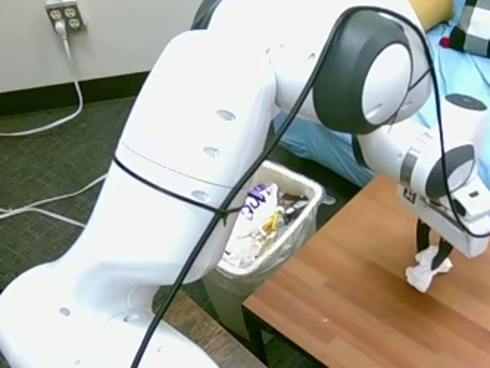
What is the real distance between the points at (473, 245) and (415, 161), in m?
0.202
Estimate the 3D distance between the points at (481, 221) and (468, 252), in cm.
6.0
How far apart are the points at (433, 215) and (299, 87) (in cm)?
58.5
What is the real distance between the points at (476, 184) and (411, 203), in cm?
14.4
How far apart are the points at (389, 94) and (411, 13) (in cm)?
13.9
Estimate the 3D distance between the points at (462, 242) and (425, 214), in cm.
9.3
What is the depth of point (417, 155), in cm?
84.2
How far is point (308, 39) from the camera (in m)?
0.475
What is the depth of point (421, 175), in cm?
84.2
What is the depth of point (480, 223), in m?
0.943
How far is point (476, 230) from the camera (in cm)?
93.9
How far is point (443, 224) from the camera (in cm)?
100.4
